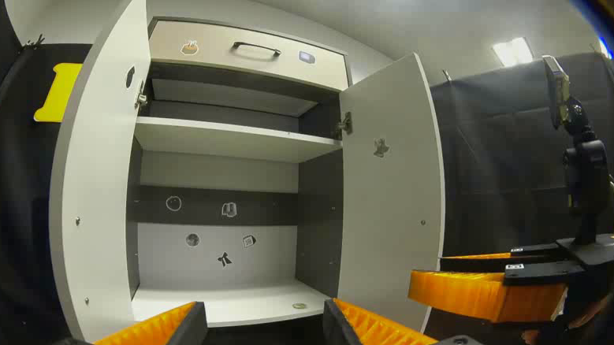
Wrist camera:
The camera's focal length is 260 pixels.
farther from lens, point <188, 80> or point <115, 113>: point <188, 80>
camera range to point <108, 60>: 19cm
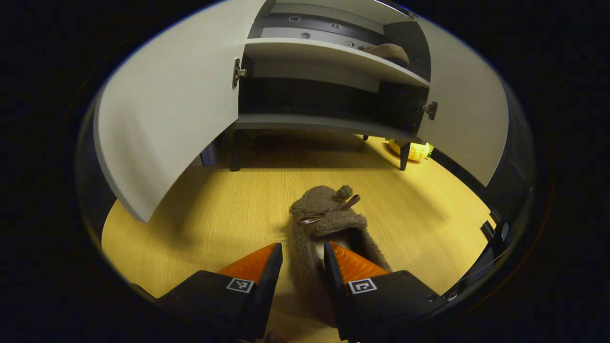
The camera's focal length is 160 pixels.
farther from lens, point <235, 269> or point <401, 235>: point <401, 235>
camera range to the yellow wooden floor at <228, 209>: 21cm
